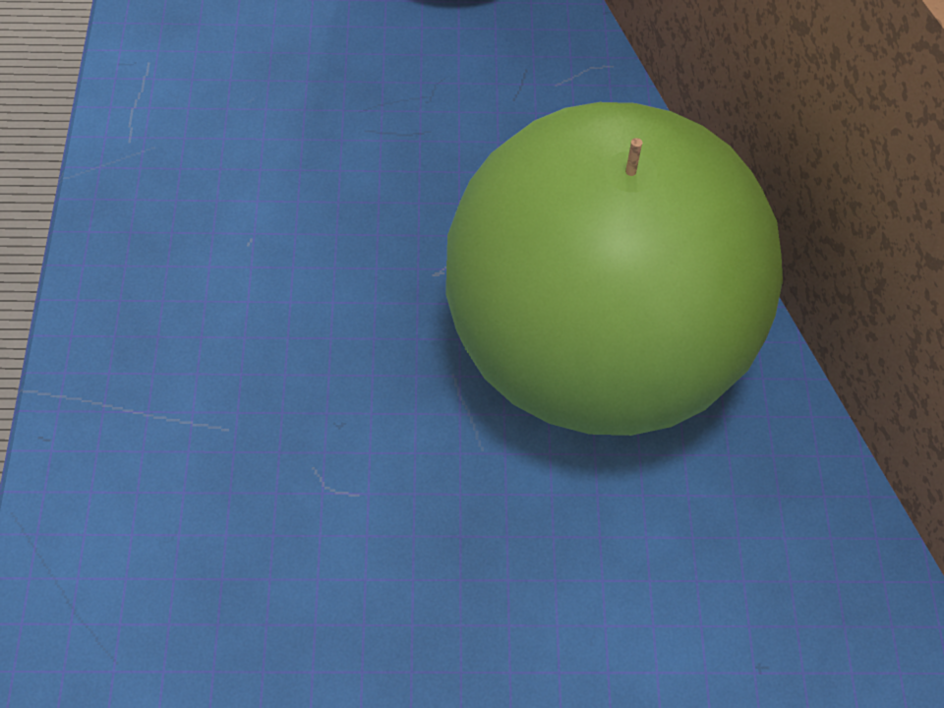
The 3D distance between the spot at pixel (x=144, y=705) and the spot at pixel (x=64, y=121) comes to 1319 mm.
The 3D distance between the spot at pixel (x=930, y=232) and the spot at pixel (x=735, y=188) comes to 45 mm.
The 3D distance between the spot at pixel (x=689, y=75) and the spot at pixel (x=458, y=327) comes to 120 mm.
The offset in depth of the spot at pixel (x=64, y=121) relative to the spot at pixel (x=930, y=232) is 1233 mm.
From where the picture was taken, the spot at pixel (x=144, y=705) is about 325 mm away.
Measured from the camera, the spot at pixel (x=512, y=31) is 443 mm away.
The spot at pixel (x=458, y=327) sits 340 mm from the camera.
The depth at the spot at pixel (x=735, y=188) is 321 mm.
